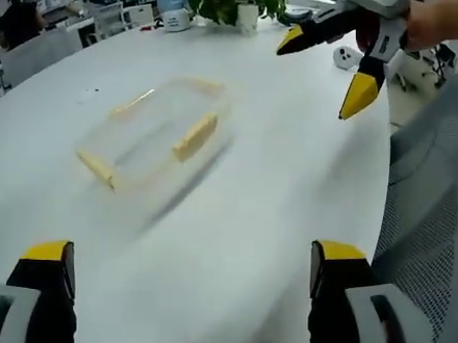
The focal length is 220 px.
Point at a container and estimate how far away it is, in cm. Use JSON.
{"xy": [156, 141], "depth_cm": 31.5}
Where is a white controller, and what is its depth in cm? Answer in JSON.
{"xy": [346, 56], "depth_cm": 45.1}
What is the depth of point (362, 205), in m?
0.196
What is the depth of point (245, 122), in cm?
33.1
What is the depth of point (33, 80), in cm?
70.9
